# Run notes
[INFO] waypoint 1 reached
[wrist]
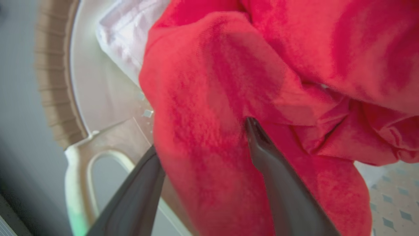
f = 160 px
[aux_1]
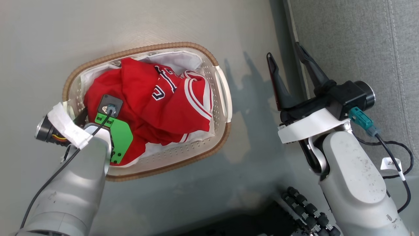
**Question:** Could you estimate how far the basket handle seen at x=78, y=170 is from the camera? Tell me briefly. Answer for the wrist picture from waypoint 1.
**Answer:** 6.8 cm, roughly.

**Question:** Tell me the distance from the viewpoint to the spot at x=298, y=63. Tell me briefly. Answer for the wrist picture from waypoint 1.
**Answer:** About 7.0 cm.

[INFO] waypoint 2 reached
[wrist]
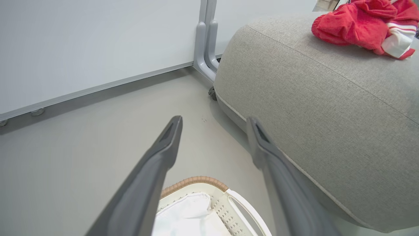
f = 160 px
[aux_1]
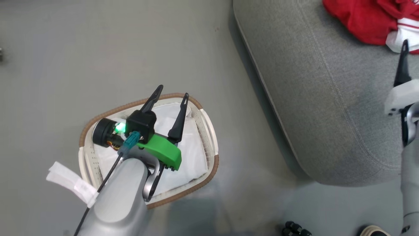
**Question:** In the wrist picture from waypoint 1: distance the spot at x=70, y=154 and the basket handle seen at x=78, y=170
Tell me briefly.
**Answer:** roughly 0.8 cm

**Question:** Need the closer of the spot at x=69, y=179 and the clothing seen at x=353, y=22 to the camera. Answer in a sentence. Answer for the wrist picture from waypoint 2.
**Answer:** That would be the clothing seen at x=353, y=22.

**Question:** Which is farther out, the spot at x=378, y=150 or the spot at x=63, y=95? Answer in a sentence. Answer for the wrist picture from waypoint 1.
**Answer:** It's the spot at x=378, y=150.

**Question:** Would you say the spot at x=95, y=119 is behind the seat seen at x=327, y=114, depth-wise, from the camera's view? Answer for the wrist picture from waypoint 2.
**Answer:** yes

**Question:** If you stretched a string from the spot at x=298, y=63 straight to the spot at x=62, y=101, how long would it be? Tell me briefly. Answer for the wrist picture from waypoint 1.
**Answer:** Somewhere around 10.6 cm.

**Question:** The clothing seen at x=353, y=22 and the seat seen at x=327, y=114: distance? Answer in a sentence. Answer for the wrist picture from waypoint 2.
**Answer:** My estimate is 16.4 cm.

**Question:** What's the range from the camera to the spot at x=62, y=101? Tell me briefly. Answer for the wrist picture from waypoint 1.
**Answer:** 6.9 cm, roughly.

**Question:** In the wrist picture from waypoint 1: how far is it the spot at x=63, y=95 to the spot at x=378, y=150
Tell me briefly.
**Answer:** Close to 17.7 cm.

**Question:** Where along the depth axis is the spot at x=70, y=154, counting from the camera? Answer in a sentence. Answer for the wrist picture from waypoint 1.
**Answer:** I'd say 6.9 cm.

